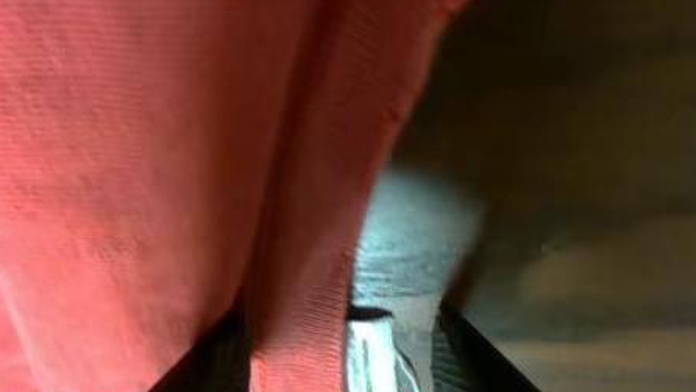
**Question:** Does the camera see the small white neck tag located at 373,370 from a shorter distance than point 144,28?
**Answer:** No

